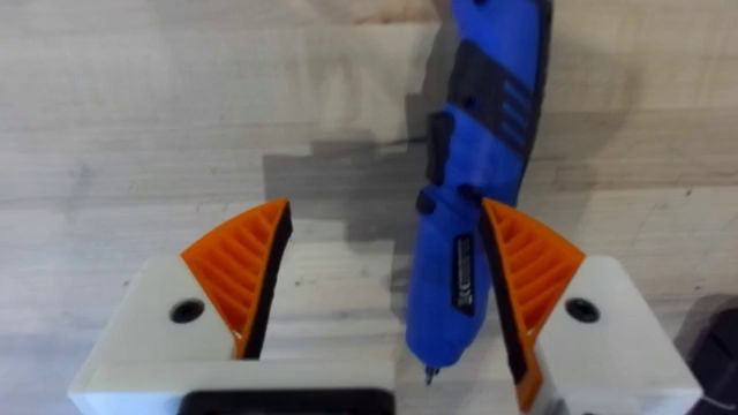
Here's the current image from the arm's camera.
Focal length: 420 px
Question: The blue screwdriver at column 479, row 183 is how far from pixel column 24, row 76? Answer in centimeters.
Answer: roughly 23.5cm

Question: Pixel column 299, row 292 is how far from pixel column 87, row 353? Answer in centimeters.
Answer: roughly 15.8cm

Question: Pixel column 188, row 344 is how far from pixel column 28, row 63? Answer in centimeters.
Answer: roughly 18.9cm

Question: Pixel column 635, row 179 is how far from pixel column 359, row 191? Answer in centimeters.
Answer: roughly 15.5cm

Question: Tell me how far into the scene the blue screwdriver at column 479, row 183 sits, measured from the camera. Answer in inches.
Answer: About 7.5in.

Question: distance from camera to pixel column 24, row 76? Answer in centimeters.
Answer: Around 21.7cm.

